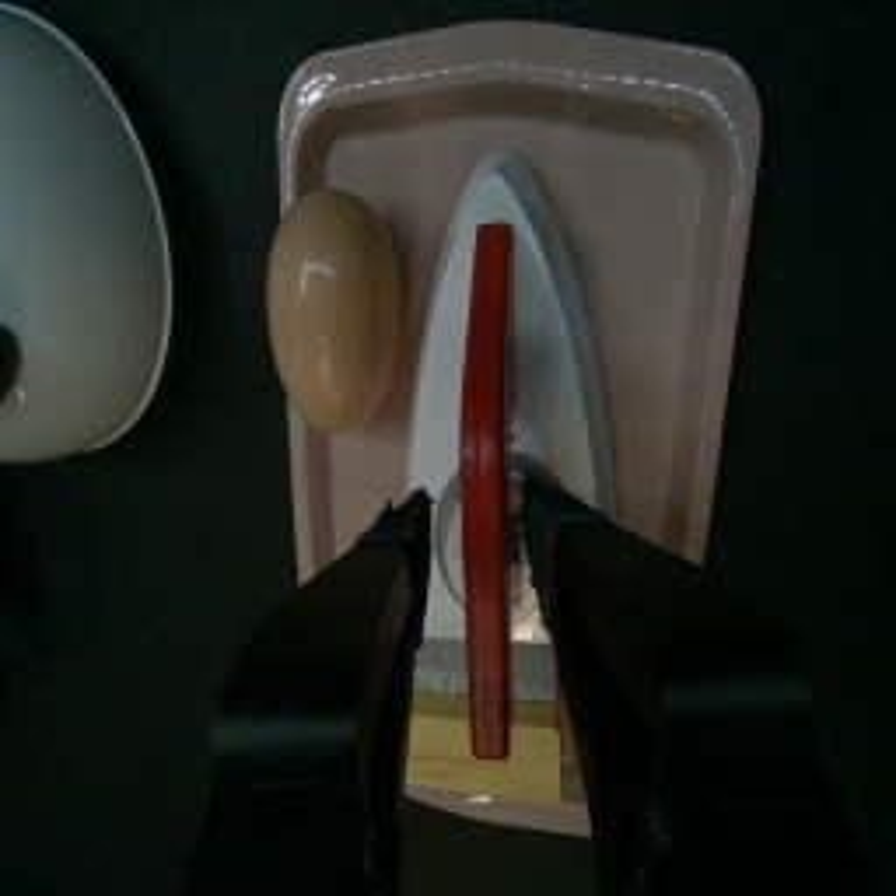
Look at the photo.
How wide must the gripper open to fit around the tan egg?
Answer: The estimated width of the tan egg is 1.7 inches.
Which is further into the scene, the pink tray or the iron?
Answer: Comparing the iron and the pink tray, the more distant object is the pink tray.
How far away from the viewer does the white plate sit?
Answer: The white plate appears at a camera distance of 6.8 inches.
